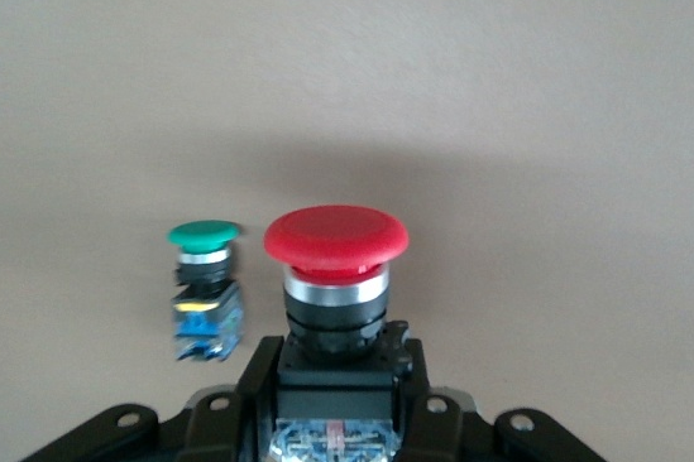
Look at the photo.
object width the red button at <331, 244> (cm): 4
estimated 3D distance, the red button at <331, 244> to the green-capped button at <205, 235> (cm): 17
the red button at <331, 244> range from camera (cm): 13
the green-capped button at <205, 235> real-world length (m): 0.04
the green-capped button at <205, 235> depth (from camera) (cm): 28
